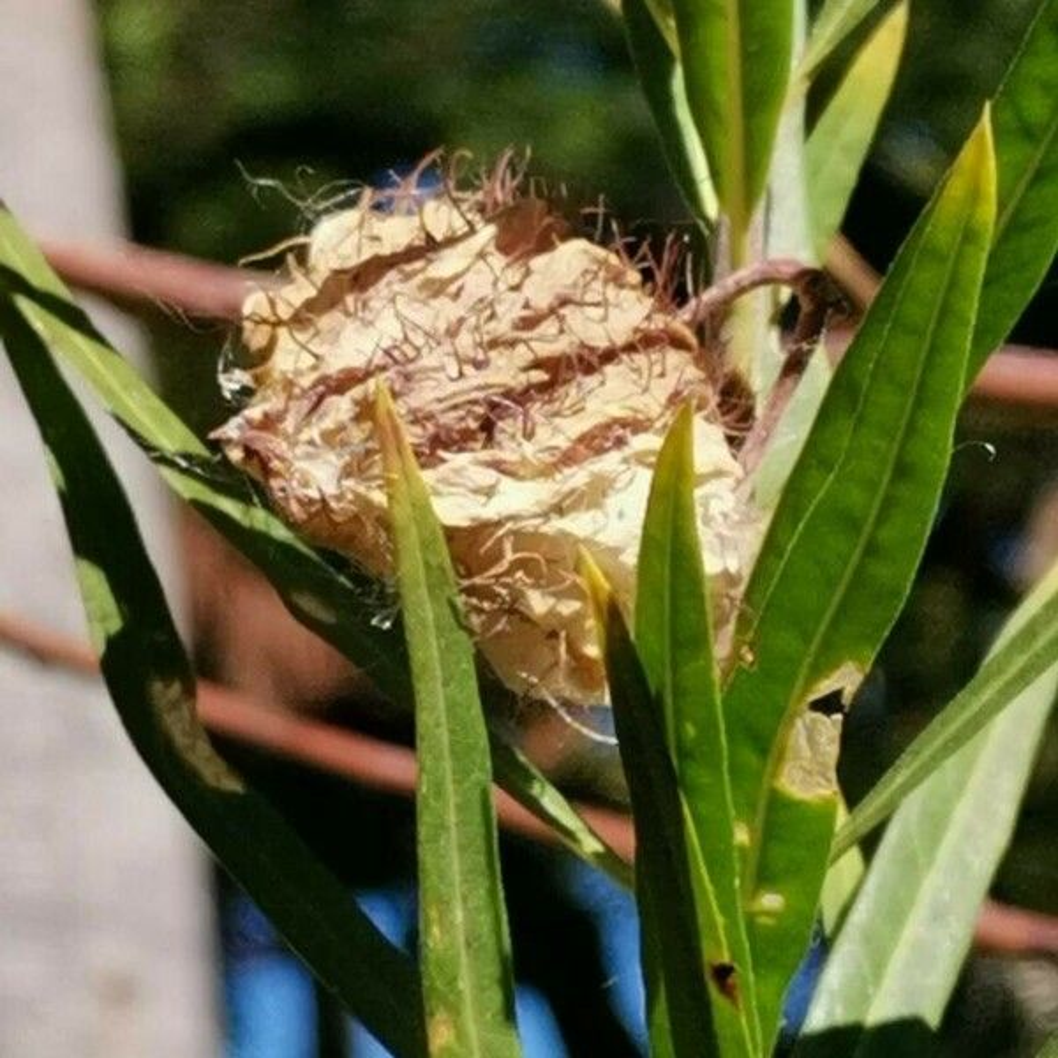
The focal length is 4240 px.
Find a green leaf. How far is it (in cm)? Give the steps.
Position in the image: (850, 549)
Opposite edges: (766, 1035), (984, 119)
Apparent size = sqrt((984 - 766)**2 + (1035 - 119)**2) = 942 px
Actual size ~ 8.4 cm
Depth = focal length * actual size / apparent size = 4240 * 8.4 / 942 = 37.8 cm
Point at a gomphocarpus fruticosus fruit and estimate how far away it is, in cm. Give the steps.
Position in the image: (485, 408)
Opposite edges: (311, 249), (729, 588)
Apparent size = sqrt((729 - 311)**2 + (588 - 249)**2) = 538 px
Actual size ~ 5.1 cm
Depth = focal length * actual size / apparent size = 4240 * 5.1 / 538 = 40.2 cm
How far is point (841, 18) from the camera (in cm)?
43.4
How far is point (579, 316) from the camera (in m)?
0.404
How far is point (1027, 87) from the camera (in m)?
0.392
